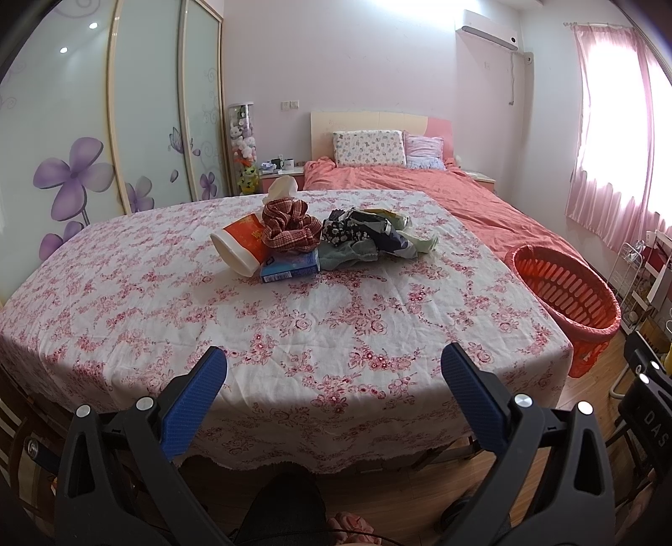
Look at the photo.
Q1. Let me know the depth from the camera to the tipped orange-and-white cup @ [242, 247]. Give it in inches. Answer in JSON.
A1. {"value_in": 12.3}

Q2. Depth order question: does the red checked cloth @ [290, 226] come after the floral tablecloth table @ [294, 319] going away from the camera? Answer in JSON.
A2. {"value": true}

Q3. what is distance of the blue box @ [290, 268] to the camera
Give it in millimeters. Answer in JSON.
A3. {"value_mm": 316}

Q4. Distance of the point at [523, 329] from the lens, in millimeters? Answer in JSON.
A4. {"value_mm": 241}

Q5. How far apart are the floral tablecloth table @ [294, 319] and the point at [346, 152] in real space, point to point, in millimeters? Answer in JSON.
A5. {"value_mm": 2242}

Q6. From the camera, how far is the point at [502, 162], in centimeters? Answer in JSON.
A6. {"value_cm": 255.2}

